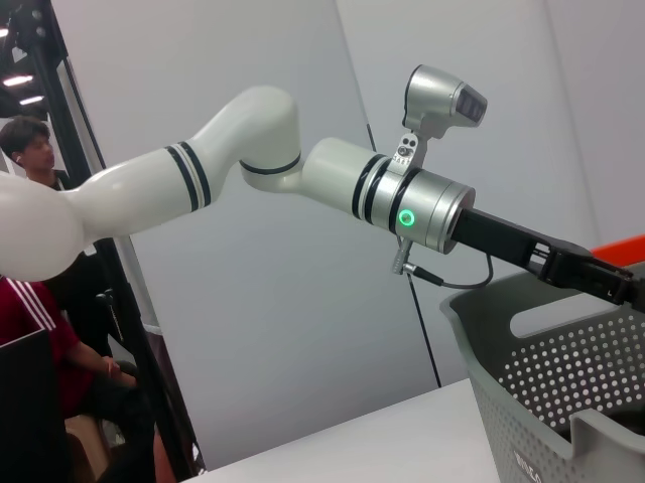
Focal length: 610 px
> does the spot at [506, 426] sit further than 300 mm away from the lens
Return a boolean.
True
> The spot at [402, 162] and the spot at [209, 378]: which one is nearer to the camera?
The spot at [402, 162].
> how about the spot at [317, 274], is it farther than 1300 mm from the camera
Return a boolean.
False
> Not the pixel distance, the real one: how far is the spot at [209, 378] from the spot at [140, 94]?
441 mm.
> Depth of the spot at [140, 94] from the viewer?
902 mm.
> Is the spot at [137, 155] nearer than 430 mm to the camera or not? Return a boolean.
False
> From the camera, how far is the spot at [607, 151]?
828 mm.
